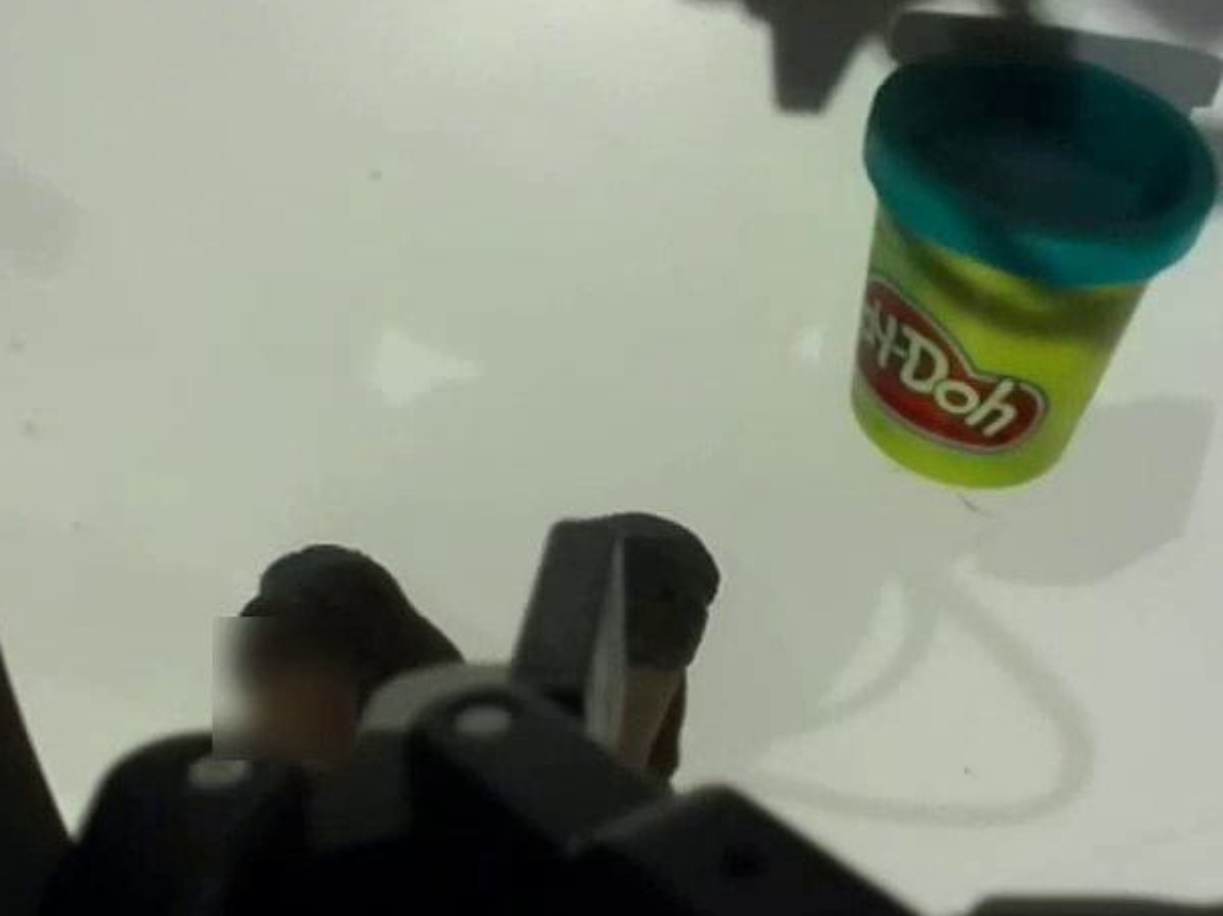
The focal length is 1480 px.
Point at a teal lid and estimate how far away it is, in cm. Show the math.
Position in the image: (1038, 164)
Edges: (873, 110), (1202, 220)
Size in pixels = sqrt((1202 - 873)**2 + (220 - 110)**2) = 347 px
Physical size ~ 5.1 cm
Depth = focal length * physical size / size in pixels = 1480 * 5.1 / 347 = 21.8 cm
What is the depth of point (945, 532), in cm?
29.6
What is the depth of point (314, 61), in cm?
24.7
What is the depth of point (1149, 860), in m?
0.35
